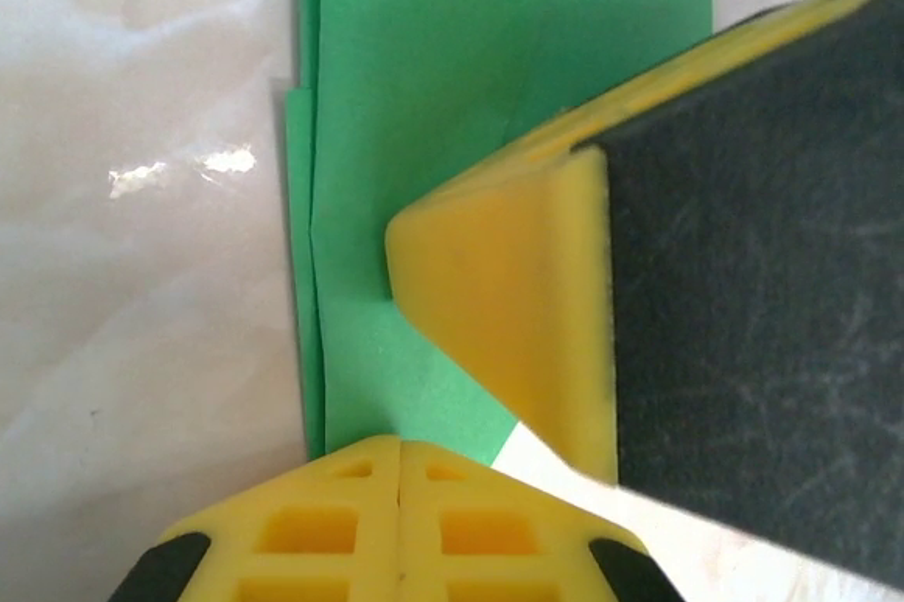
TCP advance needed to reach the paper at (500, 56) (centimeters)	3.4
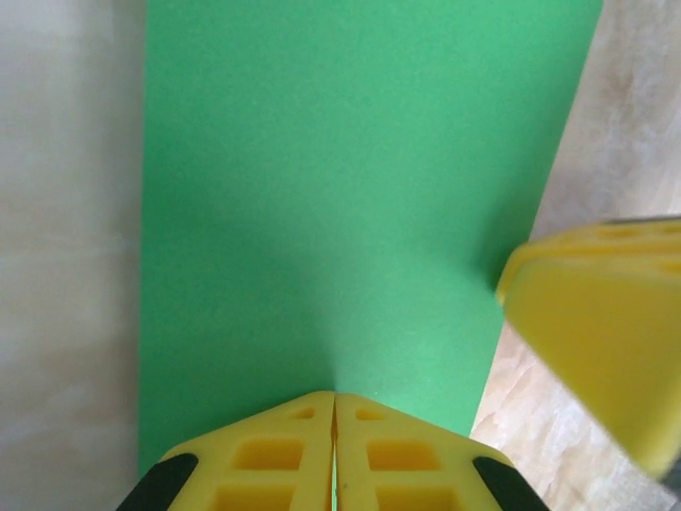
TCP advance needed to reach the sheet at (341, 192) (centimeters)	1.1
